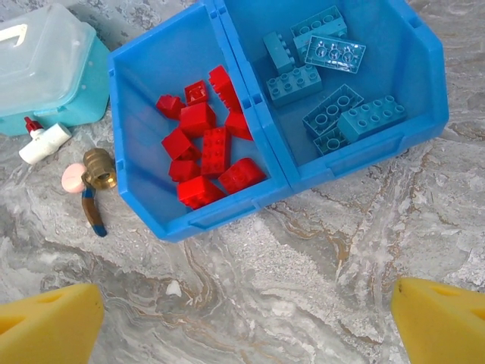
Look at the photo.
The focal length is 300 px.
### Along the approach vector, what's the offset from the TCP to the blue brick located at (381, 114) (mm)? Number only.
235

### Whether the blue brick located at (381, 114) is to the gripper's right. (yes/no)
Yes.

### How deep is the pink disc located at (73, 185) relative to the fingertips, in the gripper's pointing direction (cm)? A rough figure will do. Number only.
34

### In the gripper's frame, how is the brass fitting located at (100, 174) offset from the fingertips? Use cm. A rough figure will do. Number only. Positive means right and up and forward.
[-20, -10, 31]

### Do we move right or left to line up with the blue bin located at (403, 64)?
right

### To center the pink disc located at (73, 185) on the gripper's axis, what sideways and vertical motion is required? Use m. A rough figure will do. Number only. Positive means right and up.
[-0.26, -0.12]

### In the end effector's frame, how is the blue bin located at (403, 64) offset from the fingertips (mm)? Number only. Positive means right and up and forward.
[149, 55, 224]

